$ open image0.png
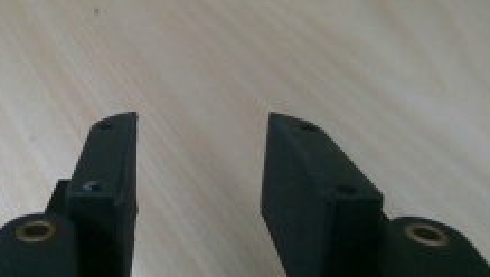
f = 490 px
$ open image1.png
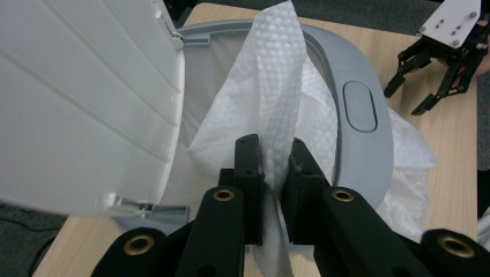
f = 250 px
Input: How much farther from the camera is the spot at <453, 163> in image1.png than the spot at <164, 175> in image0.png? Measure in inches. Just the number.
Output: 9
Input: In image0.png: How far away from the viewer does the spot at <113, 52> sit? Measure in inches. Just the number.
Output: 8
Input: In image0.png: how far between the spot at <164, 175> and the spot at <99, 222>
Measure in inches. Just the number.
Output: 4
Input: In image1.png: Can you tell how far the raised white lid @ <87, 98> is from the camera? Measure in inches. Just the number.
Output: 5
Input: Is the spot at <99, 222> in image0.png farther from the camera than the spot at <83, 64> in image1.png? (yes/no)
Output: no
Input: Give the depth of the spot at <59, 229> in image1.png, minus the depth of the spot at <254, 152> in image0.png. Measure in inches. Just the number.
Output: 36
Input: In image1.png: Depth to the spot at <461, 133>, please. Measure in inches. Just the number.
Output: 16
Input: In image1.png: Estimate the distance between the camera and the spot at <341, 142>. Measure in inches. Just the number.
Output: 6
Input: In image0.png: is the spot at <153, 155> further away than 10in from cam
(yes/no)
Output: no
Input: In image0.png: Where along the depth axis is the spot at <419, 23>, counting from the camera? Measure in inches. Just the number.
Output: 8
